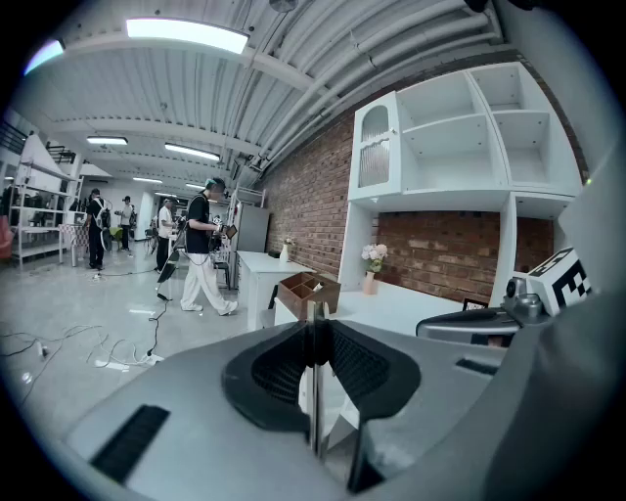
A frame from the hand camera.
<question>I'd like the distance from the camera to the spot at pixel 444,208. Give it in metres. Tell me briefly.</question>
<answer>Estimated at 0.58 meters.</answer>
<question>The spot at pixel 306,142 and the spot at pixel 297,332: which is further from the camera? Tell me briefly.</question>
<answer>The spot at pixel 306,142 is further.</answer>
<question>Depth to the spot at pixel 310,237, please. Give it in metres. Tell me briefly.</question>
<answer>I'd say 1.59 meters.</answer>
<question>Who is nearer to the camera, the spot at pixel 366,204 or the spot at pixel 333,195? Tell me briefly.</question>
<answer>It's the spot at pixel 366,204.</answer>
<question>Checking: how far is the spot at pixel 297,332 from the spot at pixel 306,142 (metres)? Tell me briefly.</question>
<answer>Best guess: 2.47 meters.</answer>
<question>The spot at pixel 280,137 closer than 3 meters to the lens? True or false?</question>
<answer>True</answer>
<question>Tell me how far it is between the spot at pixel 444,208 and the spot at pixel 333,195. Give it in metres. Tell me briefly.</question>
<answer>Roughly 0.97 meters in a straight line.</answer>
